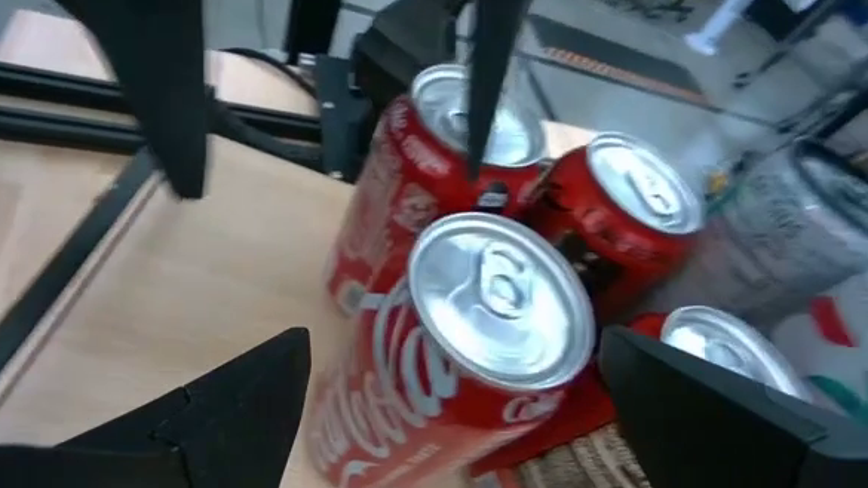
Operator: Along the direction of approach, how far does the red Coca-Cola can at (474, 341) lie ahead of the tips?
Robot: 0.7 cm
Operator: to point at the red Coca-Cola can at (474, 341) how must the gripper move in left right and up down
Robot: right 0.3 cm, down 0.4 cm
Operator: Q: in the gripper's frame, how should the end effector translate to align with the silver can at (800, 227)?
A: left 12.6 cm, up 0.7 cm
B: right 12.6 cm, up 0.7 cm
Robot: B: right 12.6 cm, up 0.7 cm
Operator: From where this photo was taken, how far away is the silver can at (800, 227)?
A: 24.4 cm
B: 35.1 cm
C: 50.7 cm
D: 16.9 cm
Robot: D: 16.9 cm
